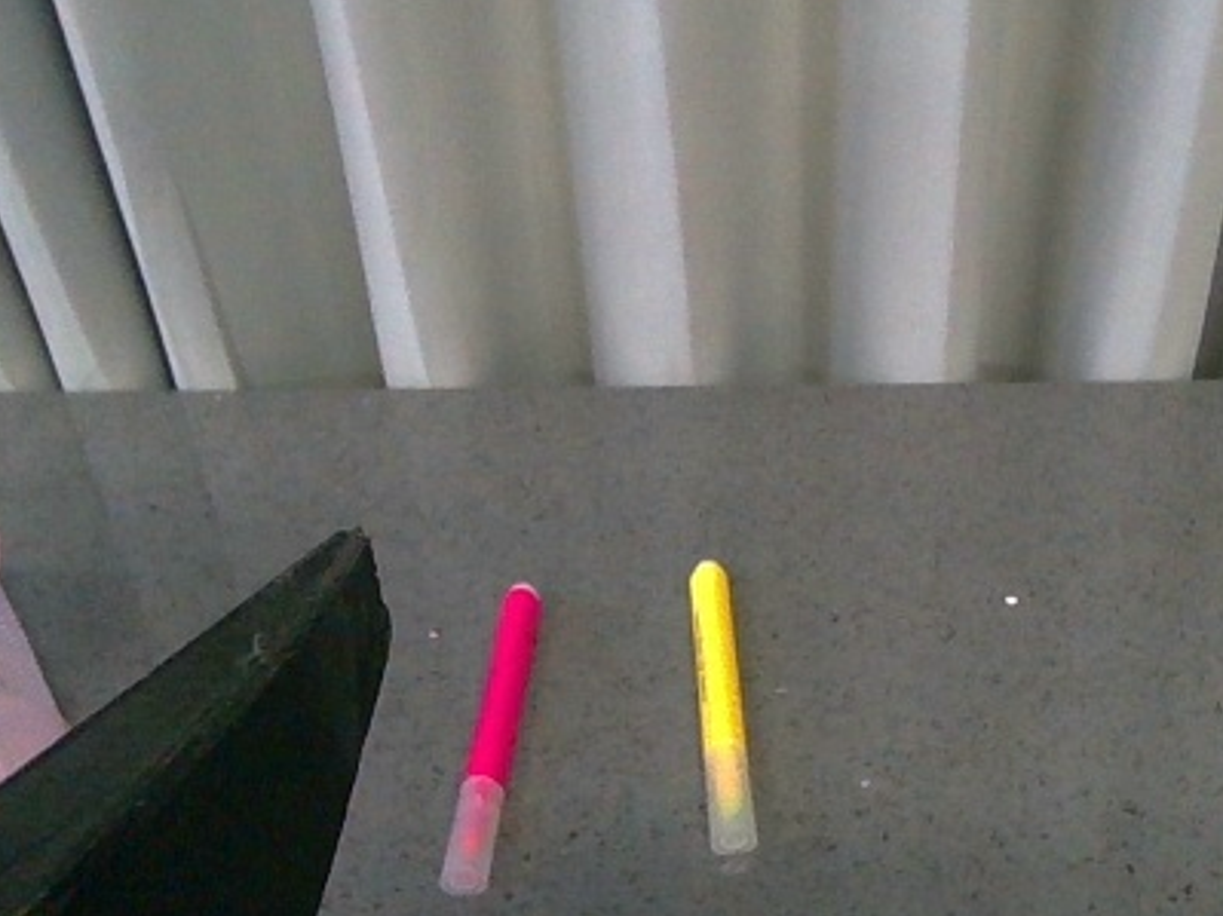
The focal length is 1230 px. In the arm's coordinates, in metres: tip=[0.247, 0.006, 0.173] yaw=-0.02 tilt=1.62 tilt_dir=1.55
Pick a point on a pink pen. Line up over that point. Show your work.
Pink pen: pixel (488, 773)
Where the gripper would land: below the picture
Offset right in the picture ≈ -0.113 m
Offset up in the picture ≈ 0.225 m
Picture right, in the arm's axes = (cos(yaw), sin(yaw)) = (cos(-0.02), sin(-0.02)) = (1.000, -0.020)
Picture up, in the arm's axes = (-sin(yaw), cos(yaw)) = (0.020, 1.000)
Move = offset right · picture right + offset up · picture up = -0.113 · (1.000, -0.020) + 0.225 · (0.020, 1.000) = (-0.108, 0.227) m
Target = tip + move = (0.247, 0.006) + (-0.108, 0.227) = (0.139, 0.233) m
Distance to move = √((-0.108)² + 0.227²) = 0.251 m
Lined up already (within 0.02 m)? 0.251 ≥ 0.02, so no
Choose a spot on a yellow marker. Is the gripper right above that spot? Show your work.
Yellow marker: pixel (718, 684)
Where the gripper would land: below the picture
Offset right in the picture ≈ -0.033 m
Offset up in the picture ≈ 0.265 m
Picture right, in the arm's axes = (cos(yaw), sin(yaw)) = (cos(-0.02), sin(-0.02)) = (1.000, -0.020)
Picture up, in the arm's axes = (-sin(yaw), cos(yaw)) = (0.020, 1.000)
Move = offset right · picture right + offset up · picture up = -0.033 · (1.000, -0.020) + 0.265 · (0.020, 1.000) = (-0.028, 0.266) m
Target = tip + move = (0.247, 0.006) + (-0.028, 0.266) = (0.219, 0.272) m
Distance to move = √((-0.028)² + 0.266²) = 0.267 m
Lined up (within 0.02 m)? 0.267 ≥ 0.02, so no
